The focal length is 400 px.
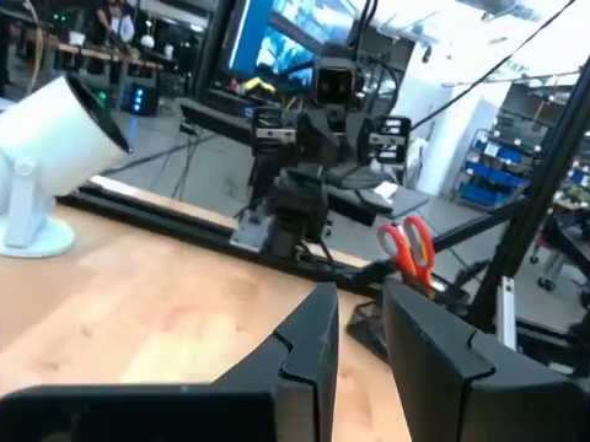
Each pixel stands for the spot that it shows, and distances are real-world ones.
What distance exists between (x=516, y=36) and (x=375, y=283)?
4902mm

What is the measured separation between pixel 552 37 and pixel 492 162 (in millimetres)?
1455

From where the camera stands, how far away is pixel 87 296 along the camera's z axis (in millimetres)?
437

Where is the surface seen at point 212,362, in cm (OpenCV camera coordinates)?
(-8.1, 14.0, 39.6)

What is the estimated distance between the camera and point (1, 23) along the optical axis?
3.474 meters

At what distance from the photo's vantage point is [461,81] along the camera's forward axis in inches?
184.11

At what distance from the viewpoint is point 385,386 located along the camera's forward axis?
441mm

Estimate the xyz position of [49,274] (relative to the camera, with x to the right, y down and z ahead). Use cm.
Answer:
(-27.0, 5.9, 45.4)

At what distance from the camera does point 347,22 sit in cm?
157.9

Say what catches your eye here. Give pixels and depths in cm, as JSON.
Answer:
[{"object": "scissors", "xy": [412, 246], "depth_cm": 52.9}]

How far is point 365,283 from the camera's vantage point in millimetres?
649

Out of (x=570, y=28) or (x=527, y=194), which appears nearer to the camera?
(x=527, y=194)

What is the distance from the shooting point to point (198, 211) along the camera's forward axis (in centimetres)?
78.1

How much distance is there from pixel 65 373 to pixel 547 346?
0.713 metres

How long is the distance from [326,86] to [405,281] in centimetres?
27.3

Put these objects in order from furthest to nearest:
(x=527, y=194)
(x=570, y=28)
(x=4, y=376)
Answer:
(x=570, y=28)
(x=527, y=194)
(x=4, y=376)

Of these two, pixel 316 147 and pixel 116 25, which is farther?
pixel 116 25

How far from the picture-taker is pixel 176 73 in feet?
16.008
